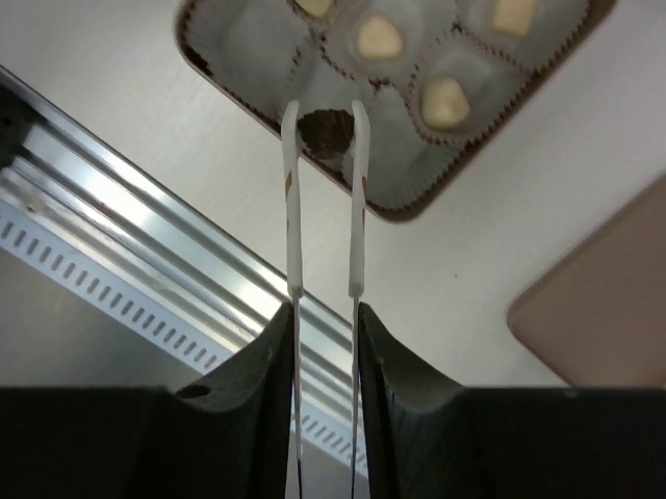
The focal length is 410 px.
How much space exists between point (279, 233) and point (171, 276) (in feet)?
0.327

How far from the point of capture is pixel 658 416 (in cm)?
3.2

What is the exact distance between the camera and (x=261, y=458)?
0.070m

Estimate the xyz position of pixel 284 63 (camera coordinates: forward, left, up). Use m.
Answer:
(0.249, 0.029, 0.115)

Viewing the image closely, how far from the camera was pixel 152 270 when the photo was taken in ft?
1.099

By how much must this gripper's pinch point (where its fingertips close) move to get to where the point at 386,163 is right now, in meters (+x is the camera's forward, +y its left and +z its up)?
(0.124, -0.039, 0.079)

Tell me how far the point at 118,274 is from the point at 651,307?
451mm

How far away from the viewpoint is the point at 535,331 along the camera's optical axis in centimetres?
35.1

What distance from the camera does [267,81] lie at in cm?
26.1

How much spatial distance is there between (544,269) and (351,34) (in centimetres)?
23.7

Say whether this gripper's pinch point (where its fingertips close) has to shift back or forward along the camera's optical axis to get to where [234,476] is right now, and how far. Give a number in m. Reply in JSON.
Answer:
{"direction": "back", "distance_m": 0.089}

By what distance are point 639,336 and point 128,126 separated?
0.453 meters

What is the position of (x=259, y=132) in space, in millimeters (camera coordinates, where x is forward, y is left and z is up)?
(295, 52, 86)

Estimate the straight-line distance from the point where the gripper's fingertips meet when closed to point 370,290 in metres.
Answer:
0.199

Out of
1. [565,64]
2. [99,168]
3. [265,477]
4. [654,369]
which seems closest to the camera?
[265,477]

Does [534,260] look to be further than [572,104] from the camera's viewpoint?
Yes

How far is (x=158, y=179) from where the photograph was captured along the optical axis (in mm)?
309

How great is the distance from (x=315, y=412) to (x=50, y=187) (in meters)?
0.297

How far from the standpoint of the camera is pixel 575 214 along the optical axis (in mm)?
315

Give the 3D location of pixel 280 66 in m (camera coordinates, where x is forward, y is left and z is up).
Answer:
(0.251, 0.031, 0.115)

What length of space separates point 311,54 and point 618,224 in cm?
26.5

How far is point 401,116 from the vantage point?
259mm

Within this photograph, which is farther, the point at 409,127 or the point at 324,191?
the point at 324,191

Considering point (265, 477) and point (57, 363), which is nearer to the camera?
point (265, 477)

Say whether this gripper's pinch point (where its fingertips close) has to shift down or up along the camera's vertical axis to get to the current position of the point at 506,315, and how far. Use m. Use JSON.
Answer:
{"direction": "down", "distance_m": 0.036}

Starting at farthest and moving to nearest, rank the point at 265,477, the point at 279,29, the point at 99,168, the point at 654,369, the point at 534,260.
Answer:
the point at 654,369 → the point at 534,260 → the point at 99,168 → the point at 279,29 → the point at 265,477

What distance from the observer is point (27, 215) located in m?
0.319
